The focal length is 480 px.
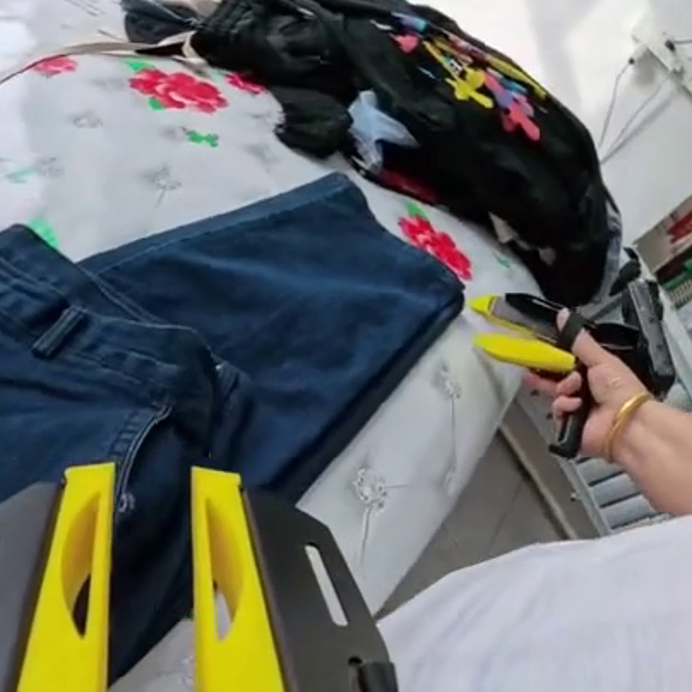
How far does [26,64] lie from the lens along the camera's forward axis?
56.4cm

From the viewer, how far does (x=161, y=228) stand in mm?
484

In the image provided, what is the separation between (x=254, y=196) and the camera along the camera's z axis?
0.617 metres

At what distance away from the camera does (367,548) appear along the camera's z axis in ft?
1.266

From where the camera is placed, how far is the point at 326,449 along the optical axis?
403 mm

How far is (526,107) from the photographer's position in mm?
1035
